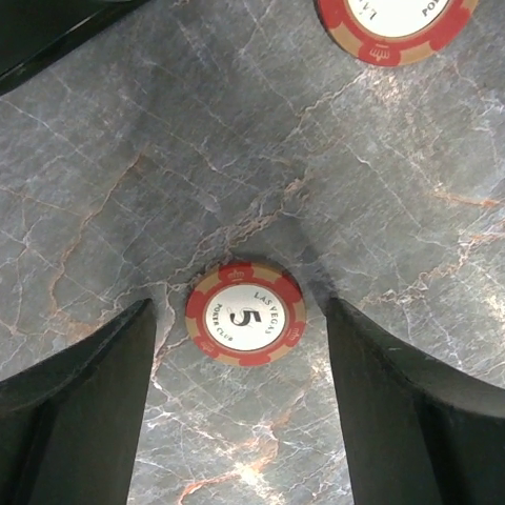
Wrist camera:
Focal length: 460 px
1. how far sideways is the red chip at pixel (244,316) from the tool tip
right: 0.001m
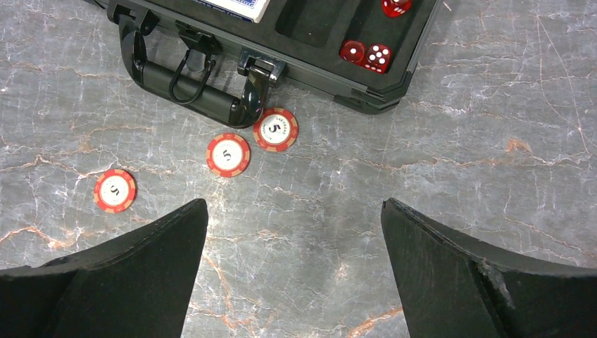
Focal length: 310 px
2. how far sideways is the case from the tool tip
left: 0.008m
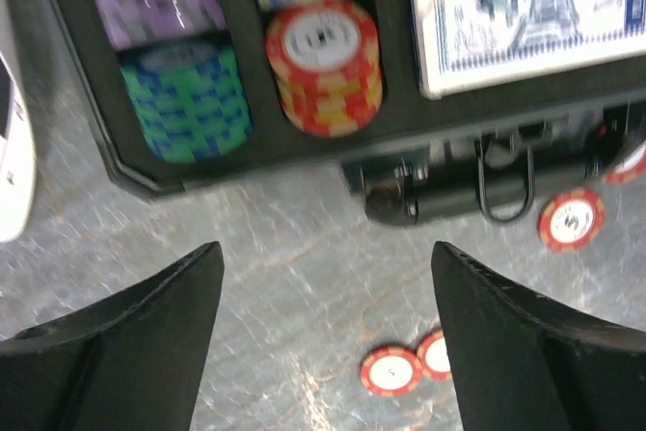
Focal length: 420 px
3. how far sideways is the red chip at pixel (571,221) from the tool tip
right: 0.142m
